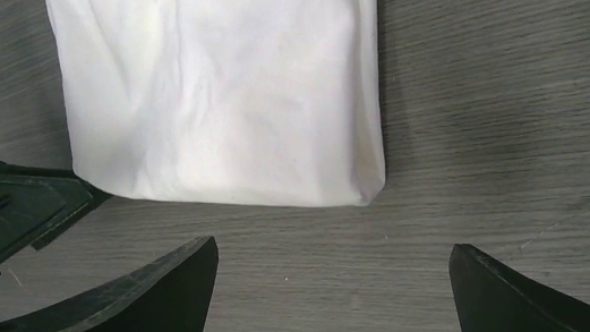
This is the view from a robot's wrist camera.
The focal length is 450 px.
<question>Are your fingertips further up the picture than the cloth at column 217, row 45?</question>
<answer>No</answer>
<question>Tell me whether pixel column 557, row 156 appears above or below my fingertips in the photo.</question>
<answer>Above</answer>
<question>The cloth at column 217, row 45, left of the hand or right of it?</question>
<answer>left</answer>
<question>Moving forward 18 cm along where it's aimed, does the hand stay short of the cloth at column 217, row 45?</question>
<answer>No</answer>
